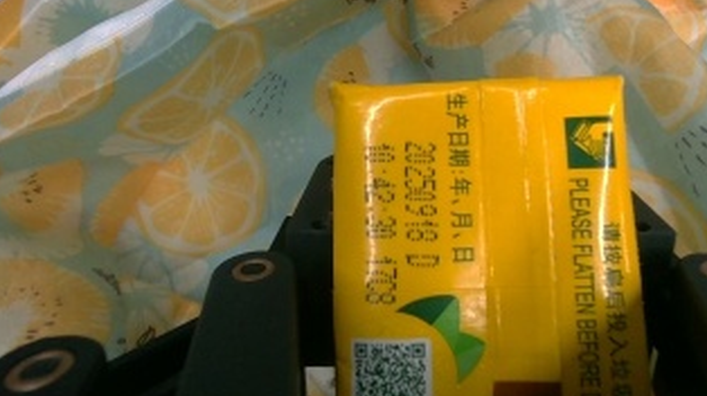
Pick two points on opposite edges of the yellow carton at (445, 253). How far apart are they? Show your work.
Real size ≈ 3.4 cm
Opposite edges: (334, 256), (636, 250)
Size in pixels = √((636 - 334)² + (256 - 250)²) = 302 px
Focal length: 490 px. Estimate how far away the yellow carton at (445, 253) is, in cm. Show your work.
Depth = focal length × real size / size in pixels = 490 × 3.4 / 302 = 5.5 cm
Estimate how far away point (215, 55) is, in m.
0.123
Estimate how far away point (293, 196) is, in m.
0.167
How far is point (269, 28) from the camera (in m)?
0.140
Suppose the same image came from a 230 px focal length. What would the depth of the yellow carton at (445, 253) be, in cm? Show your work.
Depth = focal length × real size / size in pixels = 230 × 3.4 / 302 = 2.6 cm
